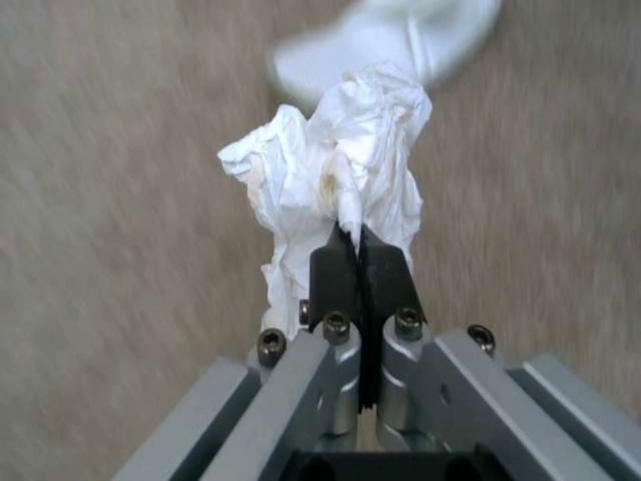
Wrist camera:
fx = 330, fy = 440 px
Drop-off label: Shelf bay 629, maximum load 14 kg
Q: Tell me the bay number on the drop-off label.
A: The bay number is 629.
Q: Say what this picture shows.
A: A gripper with black fingertips holds a crumpled white tissue above a brownish floor.
Q: I want to know how far the point at (593,288) is from the camera. A rough figure will do. Spell it out.
A: twenty-two centimetres
Q: Is the point at (532,210) nearer the camera than the tissue at pixel (334,173) is?
A: no
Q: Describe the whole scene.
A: A grey metal gripper with black fingertips reaches in from the bottom and pinches a crumpled white tissue that has a small brownish stain. Behind it, a blurry white object is partly cut off at the top edge. The floor below is a plain, blurred greyish brown.
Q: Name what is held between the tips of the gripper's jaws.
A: A crumpled white tissue
